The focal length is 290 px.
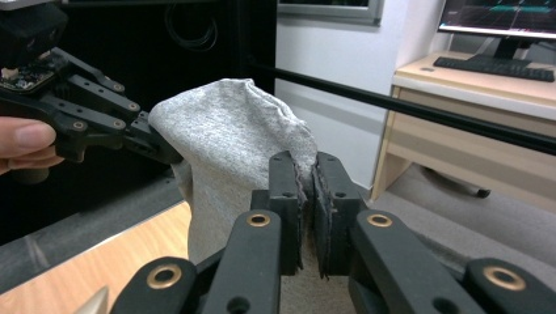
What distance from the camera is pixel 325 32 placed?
1.395 metres

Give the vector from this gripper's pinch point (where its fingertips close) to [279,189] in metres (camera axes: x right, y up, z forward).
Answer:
(-0.008, -0.003, -0.028)

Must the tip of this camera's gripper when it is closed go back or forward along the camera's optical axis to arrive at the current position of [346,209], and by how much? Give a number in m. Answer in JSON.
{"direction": "back", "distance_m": 0.033}

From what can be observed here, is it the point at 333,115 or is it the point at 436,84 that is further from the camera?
the point at 333,115

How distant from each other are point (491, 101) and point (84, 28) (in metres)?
1.553

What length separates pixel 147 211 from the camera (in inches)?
61.08

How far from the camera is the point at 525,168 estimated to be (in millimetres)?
1066

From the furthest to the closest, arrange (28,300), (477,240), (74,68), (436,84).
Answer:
(477,240), (436,84), (28,300), (74,68)

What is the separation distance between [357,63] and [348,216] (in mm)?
1388

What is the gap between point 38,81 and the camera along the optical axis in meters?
0.181

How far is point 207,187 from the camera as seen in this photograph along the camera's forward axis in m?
0.168

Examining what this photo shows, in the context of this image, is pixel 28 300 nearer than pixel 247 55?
Yes

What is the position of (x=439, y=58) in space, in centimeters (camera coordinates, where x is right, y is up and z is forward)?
(77.6, 47.2, 135.2)

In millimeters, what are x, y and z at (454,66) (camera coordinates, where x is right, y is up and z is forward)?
(788, 406, 1260)

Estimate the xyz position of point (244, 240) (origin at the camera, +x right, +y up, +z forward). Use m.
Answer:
(-0.007, -0.018, 0.063)

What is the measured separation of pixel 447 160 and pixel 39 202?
6.011 ft

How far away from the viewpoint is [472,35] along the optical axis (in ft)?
4.483

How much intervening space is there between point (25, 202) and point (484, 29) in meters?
2.199

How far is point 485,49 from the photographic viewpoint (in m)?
1.476

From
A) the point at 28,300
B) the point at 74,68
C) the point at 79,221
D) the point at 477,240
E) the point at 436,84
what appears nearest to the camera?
the point at 74,68

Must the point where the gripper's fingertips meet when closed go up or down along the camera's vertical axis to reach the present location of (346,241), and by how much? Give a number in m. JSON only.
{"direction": "down", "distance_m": 0.017}

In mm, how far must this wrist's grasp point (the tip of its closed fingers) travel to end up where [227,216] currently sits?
68

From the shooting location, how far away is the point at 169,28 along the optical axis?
1292 mm

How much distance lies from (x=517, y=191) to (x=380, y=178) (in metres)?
0.579

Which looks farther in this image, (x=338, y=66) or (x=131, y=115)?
(x=338, y=66)

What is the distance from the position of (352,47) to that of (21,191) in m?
1.578

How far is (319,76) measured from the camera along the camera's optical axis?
1.519 metres
